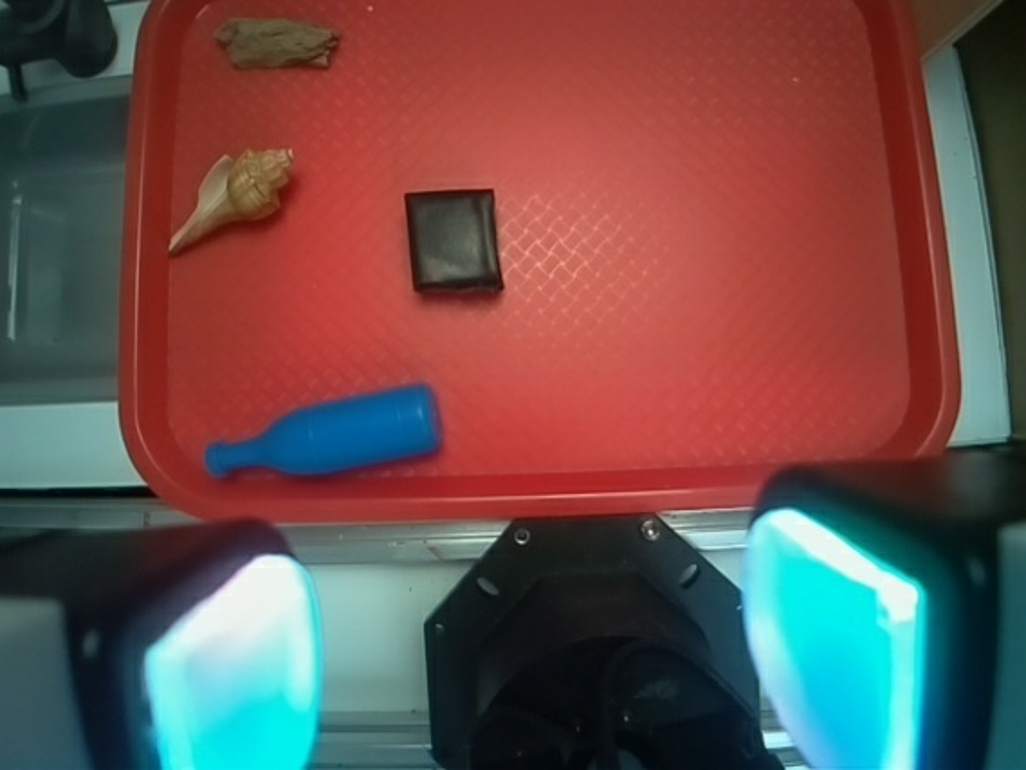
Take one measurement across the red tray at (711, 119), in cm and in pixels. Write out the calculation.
True span ≈ 41.5 cm
Edge pixels: (125, 232), (940, 209)
Span in pixels = sqrt((940 - 125)^2 + (232 - 209)^2) = 815 px
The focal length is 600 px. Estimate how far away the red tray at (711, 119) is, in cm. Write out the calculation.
Depth = focal length * true span / span in pixels = 600 * 41.5 / 815 = 30.6 cm
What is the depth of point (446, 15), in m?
0.313
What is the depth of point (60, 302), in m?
0.299
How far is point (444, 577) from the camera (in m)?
0.286
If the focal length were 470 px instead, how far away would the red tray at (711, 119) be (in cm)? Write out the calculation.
Depth = focal length * true span / span in pixels = 470 * 41.5 / 815 = 23.9 cm
